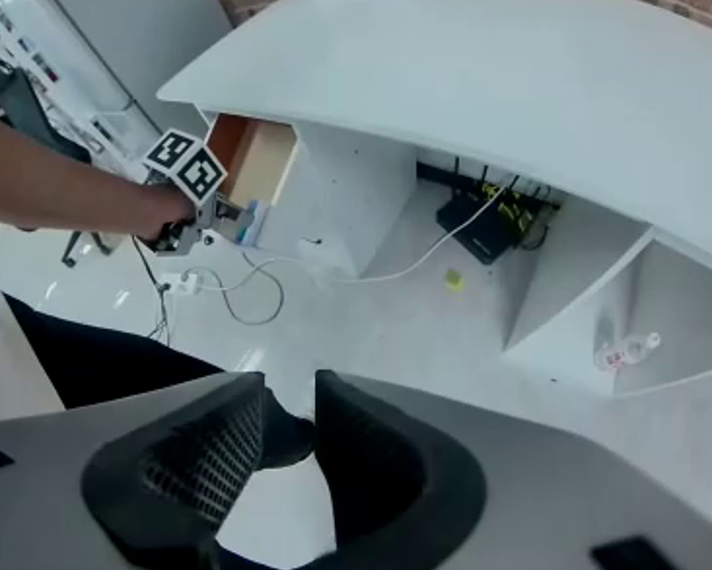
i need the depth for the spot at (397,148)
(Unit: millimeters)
900

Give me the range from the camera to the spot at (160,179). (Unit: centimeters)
28.8

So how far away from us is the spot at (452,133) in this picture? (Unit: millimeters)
277

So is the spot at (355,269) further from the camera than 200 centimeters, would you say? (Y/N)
N

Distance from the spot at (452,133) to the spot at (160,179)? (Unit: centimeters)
34.0

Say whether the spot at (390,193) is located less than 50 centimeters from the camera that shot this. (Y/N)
N

